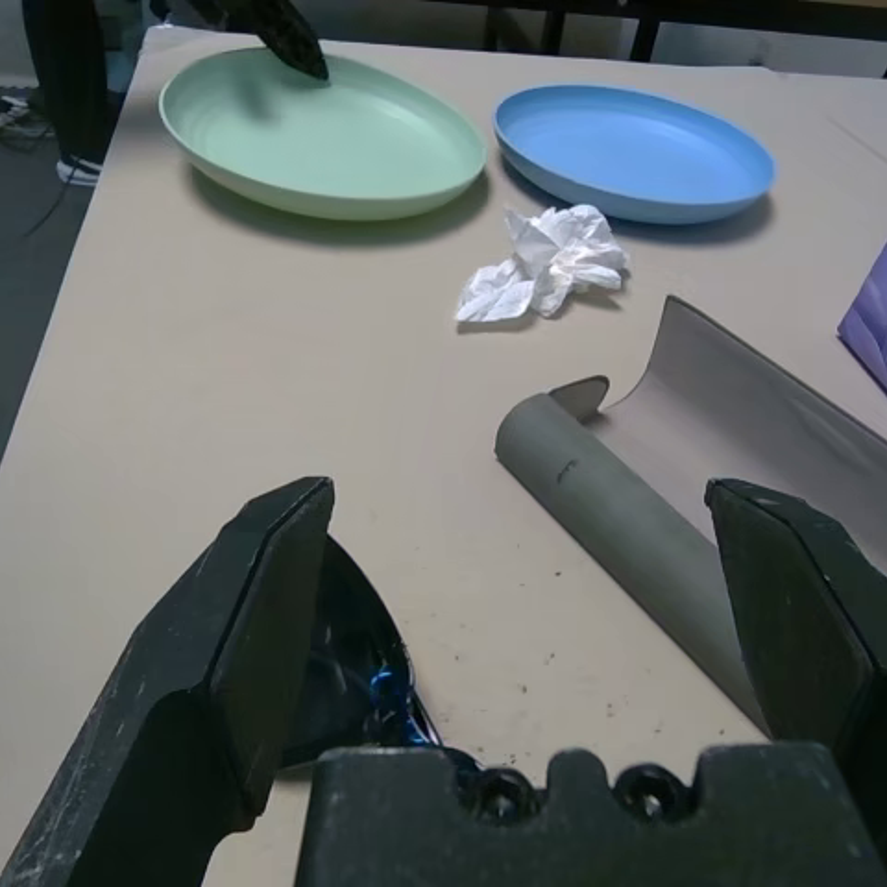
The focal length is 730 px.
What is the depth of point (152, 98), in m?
0.475
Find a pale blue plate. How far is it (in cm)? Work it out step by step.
Pixel: (640, 156)
Endpoints: (497, 110), (758, 197)
Size in the image = √((758 - 497)² + (197 - 110)²) = 275 px
Actual size ≈ 18.0 cm
Distance = focal length · actual size / size in the image = 730 · 18.0 / 275 = 47.8 cm
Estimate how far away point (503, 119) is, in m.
0.488
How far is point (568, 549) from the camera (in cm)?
25.6
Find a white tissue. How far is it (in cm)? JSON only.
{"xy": [566, 254], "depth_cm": 36.4}
